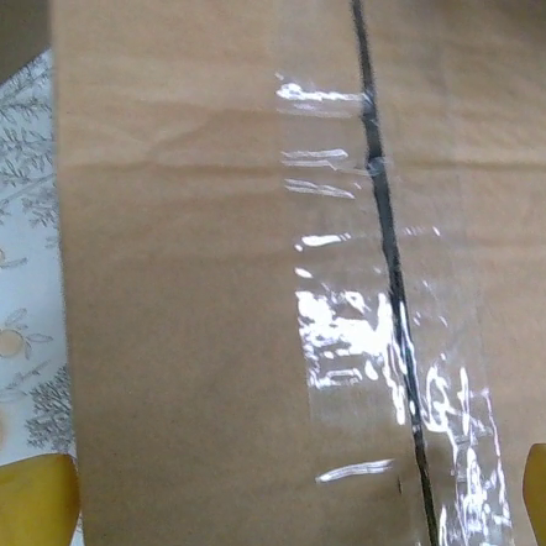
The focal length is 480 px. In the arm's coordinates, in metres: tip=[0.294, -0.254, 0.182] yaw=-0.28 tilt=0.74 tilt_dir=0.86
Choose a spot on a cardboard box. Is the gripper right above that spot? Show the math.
Cardboard box: at (247, 460)
Spot straight below the gripper: (294, 472)
Offset right in the image ≈ -0.009 m
Offset up in the image ≈ 0.004 m
Image right, in the arm's axes = (cos(yaw), sin(yaw)) = (cos(-0.28), sin(-0.28)) = (0.961, -0.276)
Image up, in the arm's axes = (-sin(yaw), cos(yaw)) = (0.276, 0.961)
Move = offset right * image right + offset up * image up = -0.009 * (0.961, -0.276) + 0.004 * (0.276, 0.961) = (-0.008, 0.006) m
Goal = tip + move = (0.294, -0.254) + (-0.008, 0.006) = (0.286, -0.248) m
Distance to move = sqrt((-0.008)^2 + 0.006^2) = 0.010 m
Lined up (within 0.02 m)? 0.010 < 0.02, so yes
